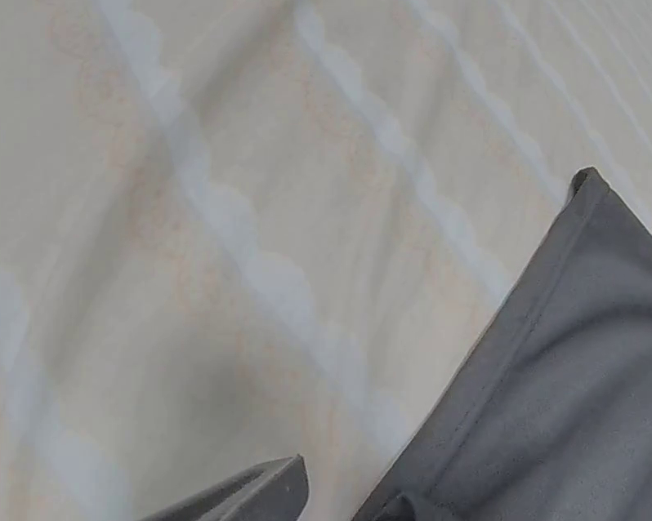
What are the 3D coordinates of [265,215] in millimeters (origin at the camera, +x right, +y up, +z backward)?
(-21, 15, -148)

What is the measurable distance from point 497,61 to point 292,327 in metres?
0.196

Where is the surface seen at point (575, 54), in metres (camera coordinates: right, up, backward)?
(0.181, 0.166, -0.268)

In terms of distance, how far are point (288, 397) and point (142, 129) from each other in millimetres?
97

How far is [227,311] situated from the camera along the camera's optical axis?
13.5cm

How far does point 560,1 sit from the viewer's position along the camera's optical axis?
291 mm

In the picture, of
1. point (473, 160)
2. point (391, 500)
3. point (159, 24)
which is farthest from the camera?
point (473, 160)

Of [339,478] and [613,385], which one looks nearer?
[339,478]

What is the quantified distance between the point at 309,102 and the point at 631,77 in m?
0.323

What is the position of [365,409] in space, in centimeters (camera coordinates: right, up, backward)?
(1.1, -4.9, -13.7)

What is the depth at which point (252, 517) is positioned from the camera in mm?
81

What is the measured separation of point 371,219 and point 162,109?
83mm

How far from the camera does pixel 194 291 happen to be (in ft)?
0.437

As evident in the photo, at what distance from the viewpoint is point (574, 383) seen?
156 millimetres

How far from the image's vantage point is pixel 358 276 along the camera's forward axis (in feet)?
0.497

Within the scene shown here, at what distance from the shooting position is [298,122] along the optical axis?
0.164m

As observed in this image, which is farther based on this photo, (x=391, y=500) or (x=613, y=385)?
(x=613, y=385)

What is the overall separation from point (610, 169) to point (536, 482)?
21.1 cm

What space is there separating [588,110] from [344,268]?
225 millimetres

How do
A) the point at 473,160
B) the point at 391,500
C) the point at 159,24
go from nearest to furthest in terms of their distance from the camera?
the point at 391,500, the point at 159,24, the point at 473,160

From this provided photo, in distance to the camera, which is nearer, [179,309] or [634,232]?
[179,309]

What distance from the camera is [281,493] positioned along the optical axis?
0.092 m

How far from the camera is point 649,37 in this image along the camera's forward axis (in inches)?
14.50
